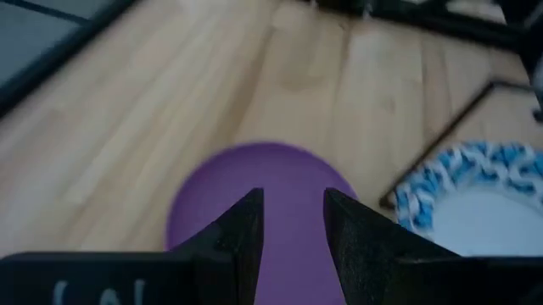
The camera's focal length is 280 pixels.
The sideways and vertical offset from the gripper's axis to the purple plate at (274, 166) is 1.0 cm to the left and 6.8 cm down.
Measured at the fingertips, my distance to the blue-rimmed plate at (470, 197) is 19.7 cm.
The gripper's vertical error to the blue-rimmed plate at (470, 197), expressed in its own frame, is 5.6 cm down.
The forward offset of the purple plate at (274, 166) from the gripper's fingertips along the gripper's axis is 20.5 cm.
